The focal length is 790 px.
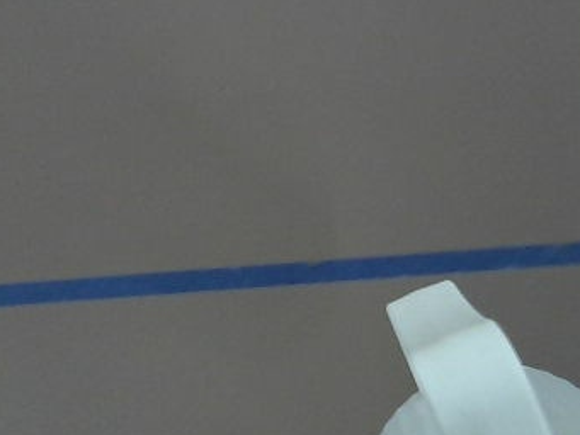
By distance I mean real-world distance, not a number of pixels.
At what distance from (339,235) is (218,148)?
59mm

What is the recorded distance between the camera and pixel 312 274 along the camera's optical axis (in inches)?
12.60

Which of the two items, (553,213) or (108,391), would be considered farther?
(108,391)

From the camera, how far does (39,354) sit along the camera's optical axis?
33.3cm

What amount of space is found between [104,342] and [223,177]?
0.09 meters

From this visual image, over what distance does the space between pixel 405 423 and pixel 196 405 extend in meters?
0.16

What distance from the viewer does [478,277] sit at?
31.5 centimetres

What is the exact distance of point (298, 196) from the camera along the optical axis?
0.32m

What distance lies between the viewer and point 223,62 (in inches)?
12.30

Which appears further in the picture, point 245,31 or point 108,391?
point 108,391

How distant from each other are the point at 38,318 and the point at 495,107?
20.4 cm

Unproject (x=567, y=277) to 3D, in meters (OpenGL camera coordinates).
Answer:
(0.112, -0.024, -0.312)

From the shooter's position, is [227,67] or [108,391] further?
[108,391]

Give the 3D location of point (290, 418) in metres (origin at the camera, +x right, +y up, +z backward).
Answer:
(0.000, -0.084, -0.328)

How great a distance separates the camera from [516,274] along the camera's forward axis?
12.35 inches

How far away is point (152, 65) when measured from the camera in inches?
12.39

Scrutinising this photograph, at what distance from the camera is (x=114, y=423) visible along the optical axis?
33.5 cm

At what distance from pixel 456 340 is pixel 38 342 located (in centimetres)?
22.4

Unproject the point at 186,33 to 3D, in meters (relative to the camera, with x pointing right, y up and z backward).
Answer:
(-0.040, 0.071, -0.312)

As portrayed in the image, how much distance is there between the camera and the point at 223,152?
1.039 feet
